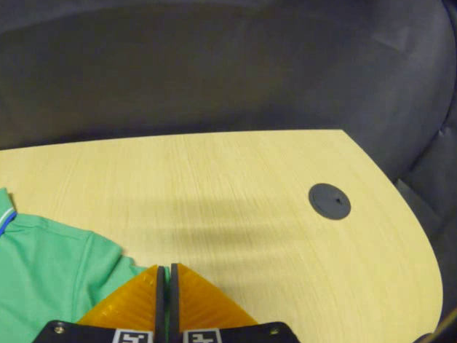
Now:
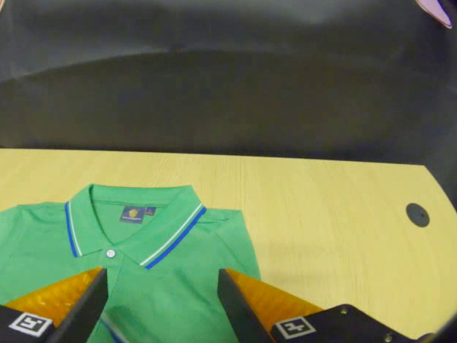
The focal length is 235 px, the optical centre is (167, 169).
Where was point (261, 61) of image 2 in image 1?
[58, 26]
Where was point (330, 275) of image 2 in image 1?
hidden
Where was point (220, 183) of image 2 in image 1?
[33, 179]
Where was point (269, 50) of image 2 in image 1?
[66, 11]
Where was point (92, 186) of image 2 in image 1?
out of view
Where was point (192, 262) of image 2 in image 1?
out of view
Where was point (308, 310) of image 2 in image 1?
on the gripper
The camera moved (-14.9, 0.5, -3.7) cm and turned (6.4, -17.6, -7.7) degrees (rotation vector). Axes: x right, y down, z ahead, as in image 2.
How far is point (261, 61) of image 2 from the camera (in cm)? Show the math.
Match in image 1: (58, 26)
Lens distortion: too large to triangulate
Depth by eye ≈ 25.4 cm
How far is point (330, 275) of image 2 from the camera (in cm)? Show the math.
Match in image 1: hidden, so can't triangulate
Depth by eye ≈ 17.0 cm
